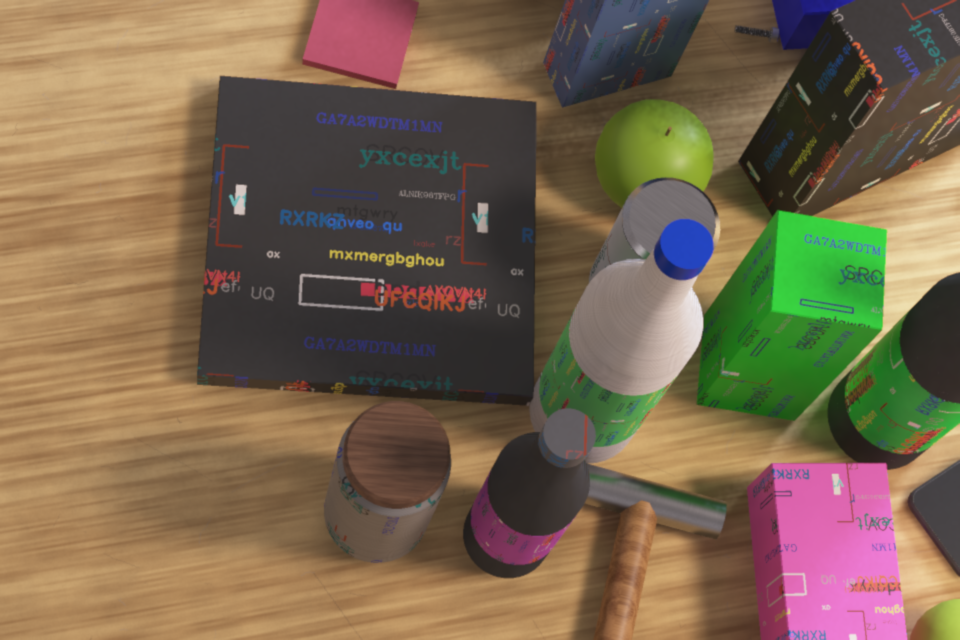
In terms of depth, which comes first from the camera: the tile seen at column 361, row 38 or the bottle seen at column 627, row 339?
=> The bottle
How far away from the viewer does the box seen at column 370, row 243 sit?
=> ~4.4 feet
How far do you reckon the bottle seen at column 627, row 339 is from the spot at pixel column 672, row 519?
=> ~0.7 feet
